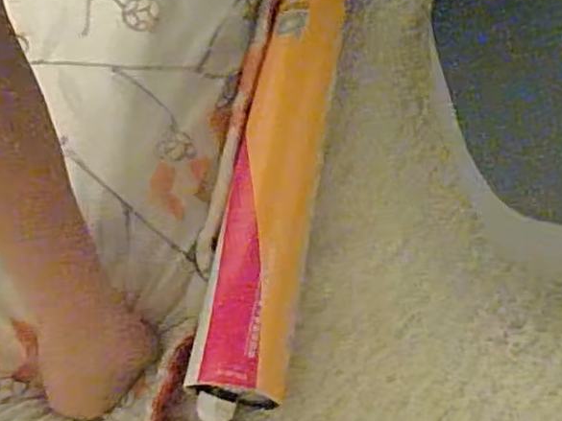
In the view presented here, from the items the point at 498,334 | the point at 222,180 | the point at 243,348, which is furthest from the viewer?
the point at 222,180

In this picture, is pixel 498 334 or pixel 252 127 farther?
pixel 252 127

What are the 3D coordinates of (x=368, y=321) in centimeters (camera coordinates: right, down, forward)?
(6.4, 8.2, 48.1)

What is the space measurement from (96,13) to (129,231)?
0.591 feet

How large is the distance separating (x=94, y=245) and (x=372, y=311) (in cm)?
21.1

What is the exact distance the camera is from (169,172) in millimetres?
510

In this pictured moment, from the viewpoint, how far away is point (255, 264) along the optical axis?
450 millimetres

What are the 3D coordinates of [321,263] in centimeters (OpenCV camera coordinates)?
(3.1, 4.0, 50.1)

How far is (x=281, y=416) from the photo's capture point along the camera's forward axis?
448 mm

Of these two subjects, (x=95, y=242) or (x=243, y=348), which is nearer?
(x=243, y=348)

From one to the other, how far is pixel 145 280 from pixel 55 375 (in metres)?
0.091

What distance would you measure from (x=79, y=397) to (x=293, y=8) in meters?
0.363

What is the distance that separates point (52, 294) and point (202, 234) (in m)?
0.117

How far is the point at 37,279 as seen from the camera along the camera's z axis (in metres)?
0.484

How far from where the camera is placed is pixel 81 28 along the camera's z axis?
0.520m

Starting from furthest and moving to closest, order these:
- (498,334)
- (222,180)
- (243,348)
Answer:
(222,180) → (498,334) → (243,348)

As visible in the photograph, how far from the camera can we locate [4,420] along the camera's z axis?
1.521ft

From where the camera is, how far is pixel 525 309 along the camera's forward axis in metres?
0.478

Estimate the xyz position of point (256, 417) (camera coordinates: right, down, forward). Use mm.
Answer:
(-16, 140, 448)

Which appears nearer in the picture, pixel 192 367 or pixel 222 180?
pixel 192 367

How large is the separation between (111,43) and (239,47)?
0.104 metres

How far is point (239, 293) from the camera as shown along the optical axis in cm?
44.3

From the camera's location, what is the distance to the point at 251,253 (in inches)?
17.86
